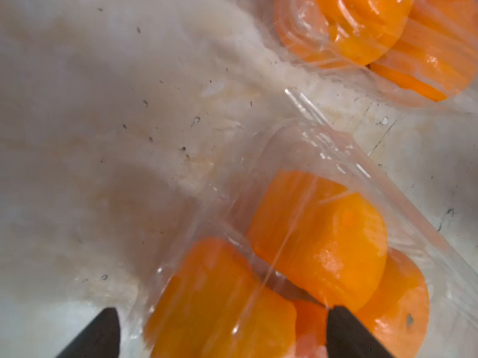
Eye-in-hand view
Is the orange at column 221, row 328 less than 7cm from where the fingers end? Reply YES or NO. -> YES.
